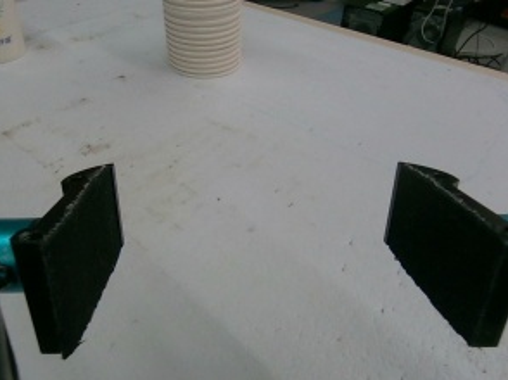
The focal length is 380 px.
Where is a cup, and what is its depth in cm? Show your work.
Location: (201, 21)
Opposite edges: (166, 38), (239, 38)
Apparent size = 239 - 166 = 73 px
Physical size: about 6.7 cm
Depth = focal length * physical size / apparent size = 380 * 6.7 / 73 = 34.9 cm
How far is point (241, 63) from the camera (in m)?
0.37
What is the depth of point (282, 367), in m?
0.16
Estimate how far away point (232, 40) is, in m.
0.34
